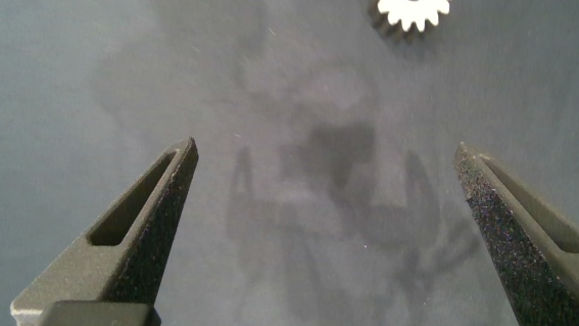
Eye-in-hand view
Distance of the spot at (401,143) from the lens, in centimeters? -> approximately 20.5 centimeters
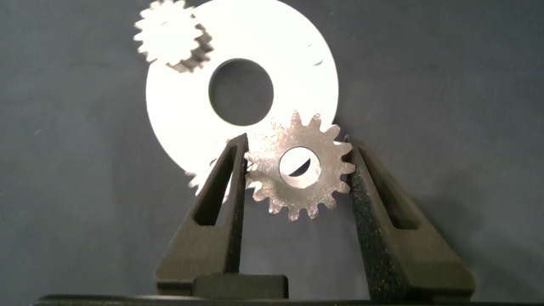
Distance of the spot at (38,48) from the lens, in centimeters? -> approximately 21.3 centimeters
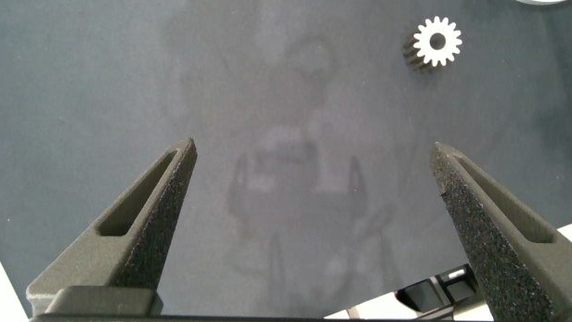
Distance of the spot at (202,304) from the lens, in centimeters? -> approximately 30.5 centimeters
